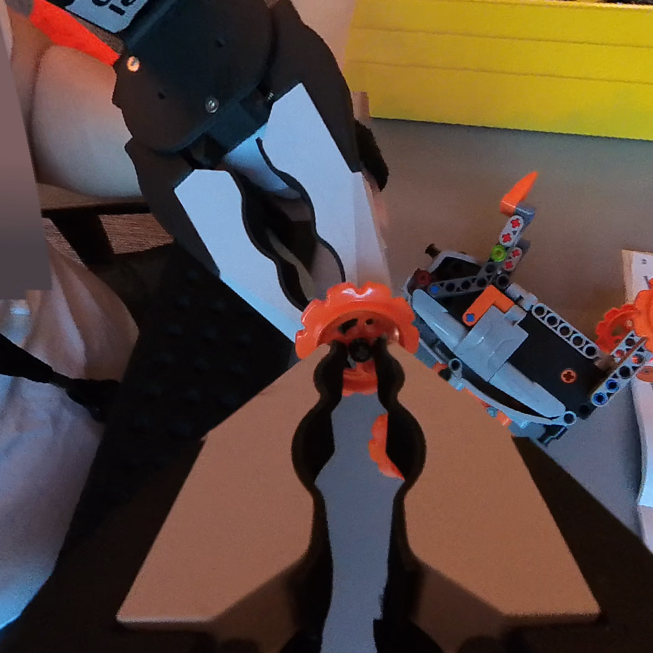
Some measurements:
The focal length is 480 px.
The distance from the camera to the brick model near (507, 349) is 23.8 cm.
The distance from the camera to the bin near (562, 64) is 35.1 cm.
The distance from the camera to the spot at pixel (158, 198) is 21.2 cm.
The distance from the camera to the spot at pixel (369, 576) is 25.1 cm.
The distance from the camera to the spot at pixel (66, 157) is 41.3 cm.
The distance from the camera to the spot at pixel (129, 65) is 21.7 cm.
